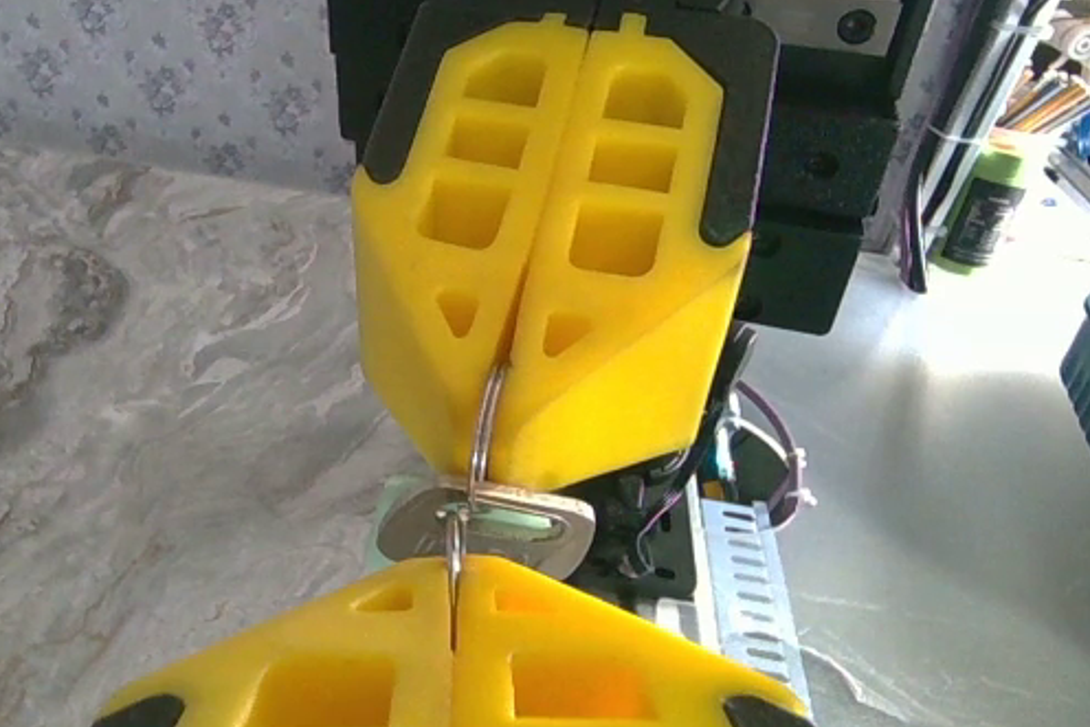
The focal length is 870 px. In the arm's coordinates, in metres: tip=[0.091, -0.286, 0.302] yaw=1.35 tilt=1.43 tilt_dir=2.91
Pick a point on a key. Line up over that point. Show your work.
Key: pixel (541, 532)
Where the gripper would land: below the picture
Error right in the picture ≈ 0.012 m
Error up in the picture ≈ 0.012 m
Picture right, in the arm's axes = (cos(yaw), sin(yaw)) = (cos(1.35), sin(1.35)) = (0.219, 0.976)
Picture up, in the arm's axes = (-sin(yaw), cos(yaw)) = (-0.976, 0.219)
Move = error right × picture right + error up × picture up = 0.012 × (0.219, 0.976) + 0.012 × (-0.976, 0.219) = (-0.009, 0.014) m
New position = tip + move = (0.091, -0.286) + (-0.009, 0.014) = (0.082, -0.272) m
Length of the move = √((-0.009)² + 0.014²) = 0.017 m
Lined up already (within 0.02 m)? 0.017 < 0.02, so yes
